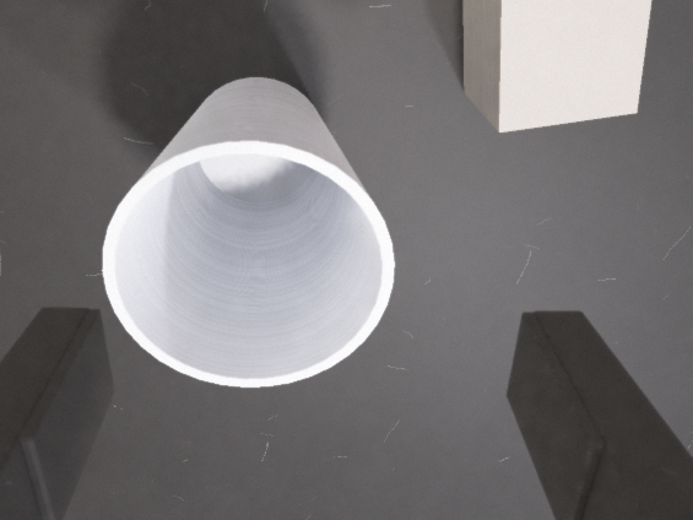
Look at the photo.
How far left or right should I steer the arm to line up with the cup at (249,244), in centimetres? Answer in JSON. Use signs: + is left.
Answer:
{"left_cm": 2.3}
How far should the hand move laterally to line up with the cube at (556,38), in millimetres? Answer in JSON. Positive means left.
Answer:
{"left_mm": -75}
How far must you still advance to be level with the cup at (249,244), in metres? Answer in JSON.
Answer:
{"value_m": 0.123}
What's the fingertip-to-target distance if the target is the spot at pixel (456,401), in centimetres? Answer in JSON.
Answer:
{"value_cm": 24.2}
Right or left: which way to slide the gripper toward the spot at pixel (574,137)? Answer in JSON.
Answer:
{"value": "right"}
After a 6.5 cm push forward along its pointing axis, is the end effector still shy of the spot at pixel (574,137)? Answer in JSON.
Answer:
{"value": true}
